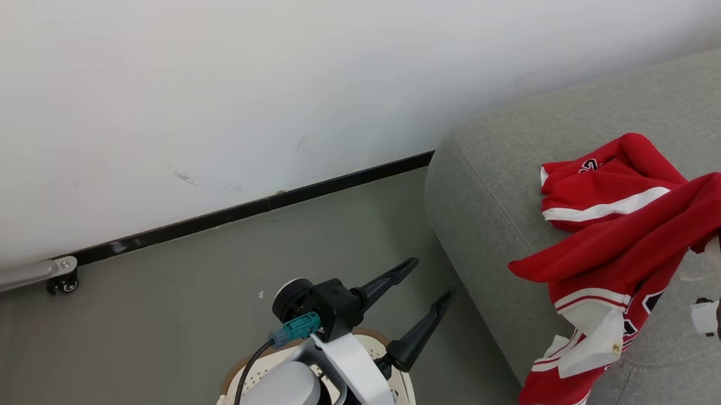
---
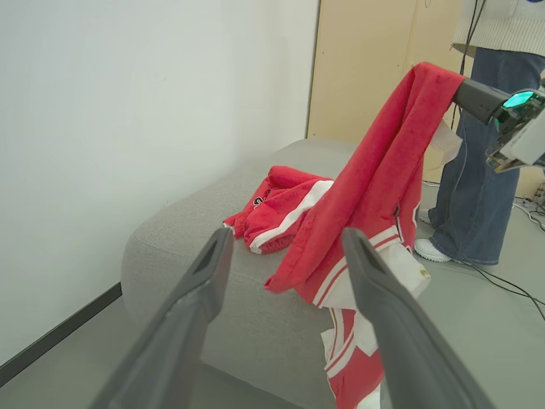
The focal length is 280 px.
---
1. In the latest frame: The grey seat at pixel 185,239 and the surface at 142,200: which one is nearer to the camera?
The grey seat at pixel 185,239.
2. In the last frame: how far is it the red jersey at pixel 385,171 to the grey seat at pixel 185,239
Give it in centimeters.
~38 centimetres.
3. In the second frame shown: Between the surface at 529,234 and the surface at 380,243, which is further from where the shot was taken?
The surface at 529,234.
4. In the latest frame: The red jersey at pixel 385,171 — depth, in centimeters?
~27 centimetres.
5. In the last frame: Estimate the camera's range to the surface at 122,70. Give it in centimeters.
~69 centimetres.
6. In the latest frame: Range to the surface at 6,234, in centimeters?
~56 centimetres.
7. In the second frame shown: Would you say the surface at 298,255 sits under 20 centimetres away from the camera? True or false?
False.
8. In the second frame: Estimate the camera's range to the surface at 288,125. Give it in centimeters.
~175 centimetres.
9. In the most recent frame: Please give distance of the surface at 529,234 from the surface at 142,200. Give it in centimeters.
~173 centimetres.
